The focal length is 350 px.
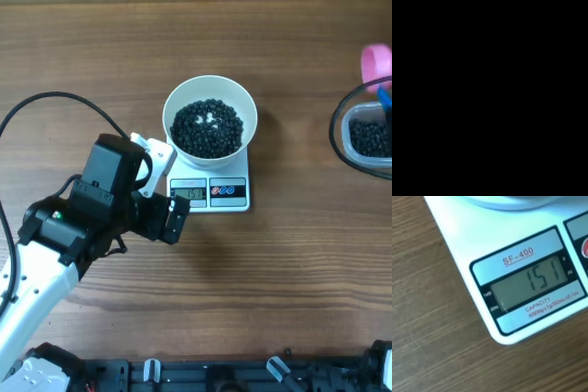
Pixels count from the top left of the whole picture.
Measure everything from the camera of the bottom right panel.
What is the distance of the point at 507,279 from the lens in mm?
238

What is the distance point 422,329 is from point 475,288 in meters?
0.050

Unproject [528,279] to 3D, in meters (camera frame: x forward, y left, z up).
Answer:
(0.239, -0.027, 0.010)

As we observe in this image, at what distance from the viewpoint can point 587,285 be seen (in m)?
0.241

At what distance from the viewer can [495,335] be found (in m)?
0.237

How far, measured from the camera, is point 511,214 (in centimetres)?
24.0

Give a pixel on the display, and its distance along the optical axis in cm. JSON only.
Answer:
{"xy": [530, 287], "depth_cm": 23.9}

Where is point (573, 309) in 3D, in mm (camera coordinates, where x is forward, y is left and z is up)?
(239, -60, -11)

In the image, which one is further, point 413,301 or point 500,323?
point 413,301

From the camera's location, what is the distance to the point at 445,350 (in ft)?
0.824

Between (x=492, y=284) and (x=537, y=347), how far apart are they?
58 millimetres

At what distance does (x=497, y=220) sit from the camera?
24.0cm

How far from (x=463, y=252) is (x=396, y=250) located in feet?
0.175

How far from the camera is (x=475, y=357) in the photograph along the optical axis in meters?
0.250

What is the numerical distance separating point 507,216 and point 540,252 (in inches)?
1.33

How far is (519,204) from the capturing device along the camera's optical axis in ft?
0.755
